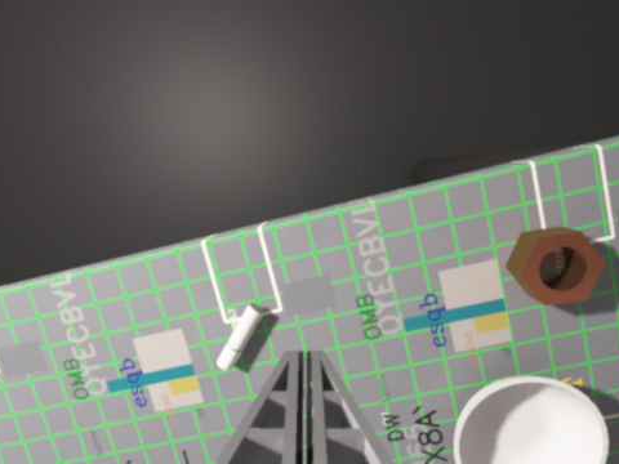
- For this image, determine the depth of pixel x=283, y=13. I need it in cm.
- About 112.1 cm.
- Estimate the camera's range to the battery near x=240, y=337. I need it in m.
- About 0.250 m.
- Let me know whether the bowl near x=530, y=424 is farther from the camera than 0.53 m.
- No.
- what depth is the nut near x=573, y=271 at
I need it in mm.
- About 234 mm.
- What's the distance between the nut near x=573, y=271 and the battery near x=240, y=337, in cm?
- About 19.7 cm.
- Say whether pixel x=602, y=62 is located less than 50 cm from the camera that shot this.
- No.
